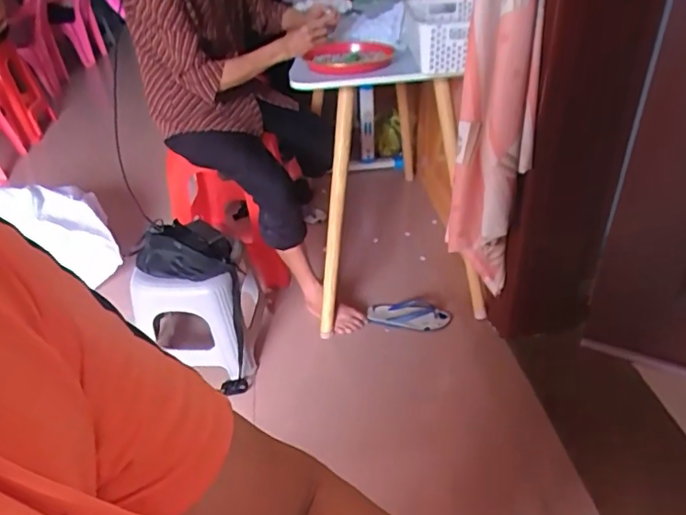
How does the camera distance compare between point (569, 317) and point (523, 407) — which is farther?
point (569, 317)

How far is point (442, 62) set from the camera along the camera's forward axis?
1.257 metres

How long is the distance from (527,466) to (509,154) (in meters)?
0.714

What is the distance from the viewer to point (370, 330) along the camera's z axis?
1.574 m

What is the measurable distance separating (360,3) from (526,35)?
0.764 metres

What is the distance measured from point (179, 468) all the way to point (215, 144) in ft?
4.011

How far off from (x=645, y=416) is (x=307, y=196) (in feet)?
4.165

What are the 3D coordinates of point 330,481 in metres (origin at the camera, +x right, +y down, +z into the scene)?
(-0.007, 0.130, 0.312)

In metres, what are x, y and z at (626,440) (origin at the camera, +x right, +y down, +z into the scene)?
(0.728, 0.468, 1.380)

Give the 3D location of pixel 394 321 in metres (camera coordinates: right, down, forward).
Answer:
(0.150, 0.188, 1.580)

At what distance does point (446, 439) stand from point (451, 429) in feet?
0.103

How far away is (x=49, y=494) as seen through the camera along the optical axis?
17.1 centimetres

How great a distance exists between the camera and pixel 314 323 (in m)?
1.610

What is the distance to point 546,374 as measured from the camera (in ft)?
4.892

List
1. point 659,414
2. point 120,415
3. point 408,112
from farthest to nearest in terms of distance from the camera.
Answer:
point 408,112 → point 659,414 → point 120,415

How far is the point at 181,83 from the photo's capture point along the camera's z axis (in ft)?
4.365

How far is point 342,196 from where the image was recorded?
1.377 meters

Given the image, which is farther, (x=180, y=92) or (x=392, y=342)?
(x=392, y=342)

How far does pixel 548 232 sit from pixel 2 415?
1.315 m

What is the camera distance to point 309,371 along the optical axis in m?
1.602

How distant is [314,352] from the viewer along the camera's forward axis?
1.592 m

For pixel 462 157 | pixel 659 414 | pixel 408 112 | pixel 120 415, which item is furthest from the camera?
pixel 408 112

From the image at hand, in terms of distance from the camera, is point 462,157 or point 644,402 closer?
point 462,157
